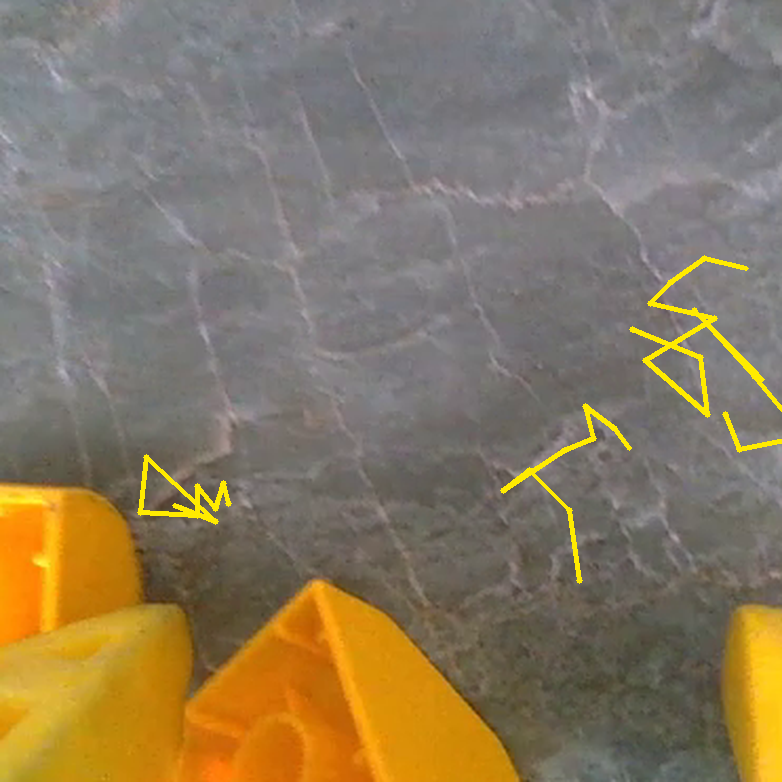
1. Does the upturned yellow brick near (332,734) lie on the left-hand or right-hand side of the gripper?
Left
